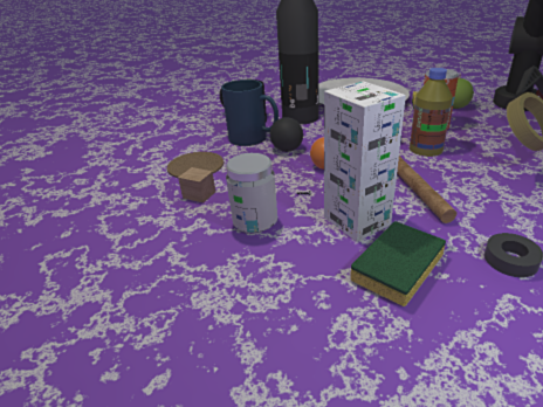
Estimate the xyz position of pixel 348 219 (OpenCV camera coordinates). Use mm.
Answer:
(106, 22, 545)

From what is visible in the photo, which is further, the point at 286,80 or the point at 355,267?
the point at 286,80

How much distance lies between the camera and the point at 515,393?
346mm

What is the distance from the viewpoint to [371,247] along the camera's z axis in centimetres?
49.5

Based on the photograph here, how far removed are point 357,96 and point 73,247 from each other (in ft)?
1.438

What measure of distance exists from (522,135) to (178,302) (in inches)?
21.75

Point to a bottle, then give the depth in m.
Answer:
(431, 115), 0.700 m

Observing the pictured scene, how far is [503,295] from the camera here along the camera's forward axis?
44.3 centimetres

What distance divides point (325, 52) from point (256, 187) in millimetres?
1143

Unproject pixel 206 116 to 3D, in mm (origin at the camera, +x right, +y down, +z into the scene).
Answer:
(-157, -213, 993)

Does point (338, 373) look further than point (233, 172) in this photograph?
No

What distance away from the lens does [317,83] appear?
2.909 ft

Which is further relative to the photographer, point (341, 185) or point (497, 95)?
point (497, 95)

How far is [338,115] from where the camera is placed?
486mm

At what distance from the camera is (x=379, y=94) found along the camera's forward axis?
0.473 metres

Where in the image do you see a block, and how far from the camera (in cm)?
(197, 185), 64.5 cm

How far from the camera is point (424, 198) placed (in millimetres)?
598

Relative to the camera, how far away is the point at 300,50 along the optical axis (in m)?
0.826

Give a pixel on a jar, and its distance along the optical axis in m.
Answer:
(252,192), 0.538 m

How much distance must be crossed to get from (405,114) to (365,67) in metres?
0.437
